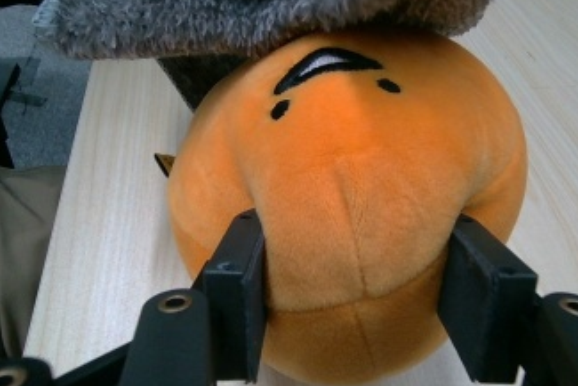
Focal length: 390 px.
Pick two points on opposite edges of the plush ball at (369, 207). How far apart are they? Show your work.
True size ≈ 7.0 cm
Edges: (248, 66), (438, 287)
Size in pixels = sqrt((438 - 248)^2 + (287 - 66)^2) = 291 px
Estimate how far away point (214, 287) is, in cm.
6.7
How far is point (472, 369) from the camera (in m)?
0.07
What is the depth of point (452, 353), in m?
0.17
